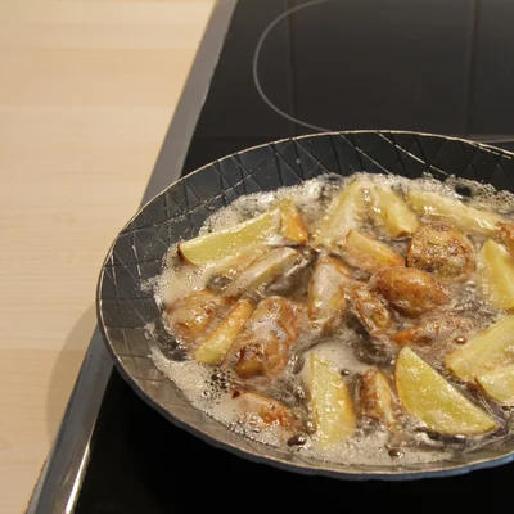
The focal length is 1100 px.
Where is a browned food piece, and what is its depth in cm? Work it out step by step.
Pixel: (329, 402)
Edge pixels: (315, 354), (338, 443)
Span in pixels = sqrt((338 - 315)^2 + (443 - 354)^2) = 92 px
True span: about 4.5 cm
Distance from the camera = focal length * true span / span in pixels = 1100 * 4.5 / 92 = 53.8 cm
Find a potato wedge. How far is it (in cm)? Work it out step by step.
Pixel: (230, 239)
Edge pixels: (183, 257), (279, 221)
Span in pixels = sqrt((279 - 183)^2 + (257 - 221)^2) = 103 px
True span: about 5.9 cm
Distance from the camera = focal length * true span / span in pixels = 1100 * 5.9 / 103 = 63.0 cm
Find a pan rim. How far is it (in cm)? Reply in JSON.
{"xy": [396, 473], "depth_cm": 47.8}
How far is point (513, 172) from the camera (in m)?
0.666
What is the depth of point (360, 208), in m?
0.668
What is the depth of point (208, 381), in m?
0.551
